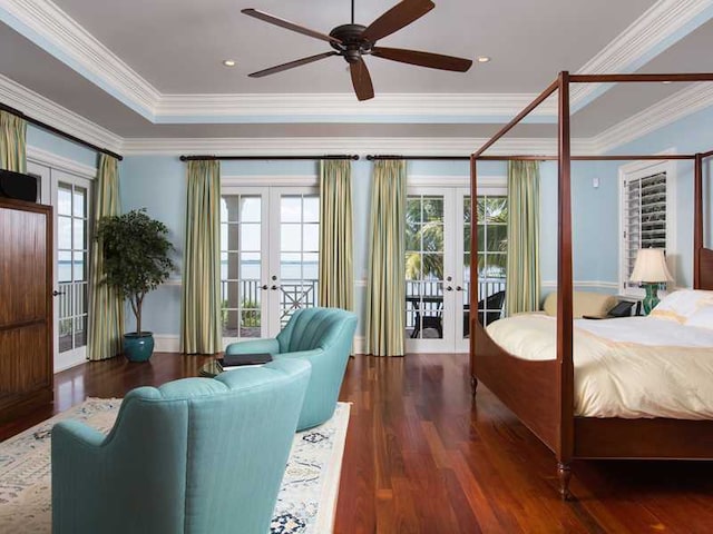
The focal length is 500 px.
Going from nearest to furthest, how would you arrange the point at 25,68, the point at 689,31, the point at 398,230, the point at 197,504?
the point at 197,504 < the point at 689,31 < the point at 25,68 < the point at 398,230

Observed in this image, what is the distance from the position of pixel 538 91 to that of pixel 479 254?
6.47 ft

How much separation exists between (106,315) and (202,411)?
16.2 ft

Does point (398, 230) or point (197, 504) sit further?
point (398, 230)

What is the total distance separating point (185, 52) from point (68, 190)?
2212 millimetres

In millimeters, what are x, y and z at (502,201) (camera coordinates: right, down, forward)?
(1813, -806, 6211)

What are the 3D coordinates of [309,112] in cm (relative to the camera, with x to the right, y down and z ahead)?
(-50, -164, 534)

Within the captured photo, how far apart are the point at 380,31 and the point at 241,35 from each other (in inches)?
63.7

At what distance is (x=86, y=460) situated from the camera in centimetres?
161

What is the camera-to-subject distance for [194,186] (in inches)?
239

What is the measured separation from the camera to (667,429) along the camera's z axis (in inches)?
95.0

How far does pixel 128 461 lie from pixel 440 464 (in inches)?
74.8

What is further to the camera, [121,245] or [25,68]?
[121,245]

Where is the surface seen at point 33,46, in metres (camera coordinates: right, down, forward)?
(-2.23, -1.53, 3.48)

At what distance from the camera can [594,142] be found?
607cm

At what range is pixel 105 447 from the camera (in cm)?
155

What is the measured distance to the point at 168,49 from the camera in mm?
4188

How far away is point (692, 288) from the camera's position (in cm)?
438

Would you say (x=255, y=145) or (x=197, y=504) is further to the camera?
(x=255, y=145)

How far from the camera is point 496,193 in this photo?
620 cm

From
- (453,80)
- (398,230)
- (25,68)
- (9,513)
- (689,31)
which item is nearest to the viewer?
(9,513)

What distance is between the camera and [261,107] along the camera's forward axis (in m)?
5.37

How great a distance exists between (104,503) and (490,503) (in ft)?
5.63
